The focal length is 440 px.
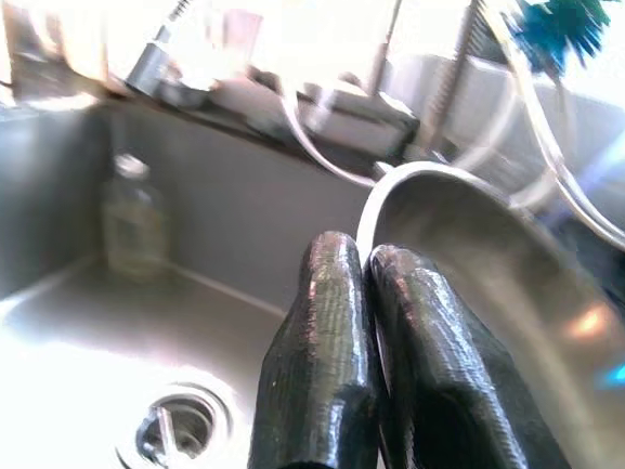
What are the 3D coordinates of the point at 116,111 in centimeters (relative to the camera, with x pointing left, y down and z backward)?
(24.5, -15.5, -54.0)

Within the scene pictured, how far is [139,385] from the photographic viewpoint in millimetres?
458

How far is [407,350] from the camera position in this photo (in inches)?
2.56

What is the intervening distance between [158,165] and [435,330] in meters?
0.553

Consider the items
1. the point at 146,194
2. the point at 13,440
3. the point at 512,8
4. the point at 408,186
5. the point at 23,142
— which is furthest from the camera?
the point at 146,194

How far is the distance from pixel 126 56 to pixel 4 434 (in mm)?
417

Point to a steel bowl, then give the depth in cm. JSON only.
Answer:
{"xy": [490, 300], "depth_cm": 18.9}

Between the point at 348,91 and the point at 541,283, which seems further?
the point at 348,91

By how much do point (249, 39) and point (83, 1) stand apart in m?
0.210

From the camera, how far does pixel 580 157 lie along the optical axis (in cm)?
41.4

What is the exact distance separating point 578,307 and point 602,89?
316 mm

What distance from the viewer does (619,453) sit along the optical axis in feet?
0.513

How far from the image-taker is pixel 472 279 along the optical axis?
189 millimetres

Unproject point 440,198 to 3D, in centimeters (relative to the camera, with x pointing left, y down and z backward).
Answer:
(-5.1, -1.4, -17.0)

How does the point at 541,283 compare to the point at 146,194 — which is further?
the point at 146,194

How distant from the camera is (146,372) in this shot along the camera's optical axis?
1.554 ft

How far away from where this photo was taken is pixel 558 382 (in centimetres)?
17.7

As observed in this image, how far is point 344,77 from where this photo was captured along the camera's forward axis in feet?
1.562
